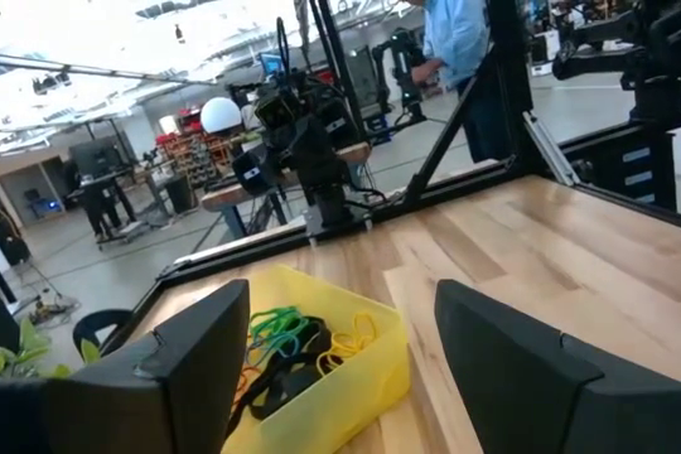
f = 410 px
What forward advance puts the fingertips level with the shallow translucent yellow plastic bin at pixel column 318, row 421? Depth-wise, along the approach, the shallow translucent yellow plastic bin lies in front of the fingers by 13.5 cm.
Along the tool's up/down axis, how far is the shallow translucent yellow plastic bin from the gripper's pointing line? In the wrist camera image, the vertical offset of the shallow translucent yellow plastic bin from the gripper's pointing line is 17.7 cm down.
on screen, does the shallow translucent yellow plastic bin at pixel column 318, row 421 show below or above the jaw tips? The shallow translucent yellow plastic bin at pixel column 318, row 421 appears below the jaw tips in the image.
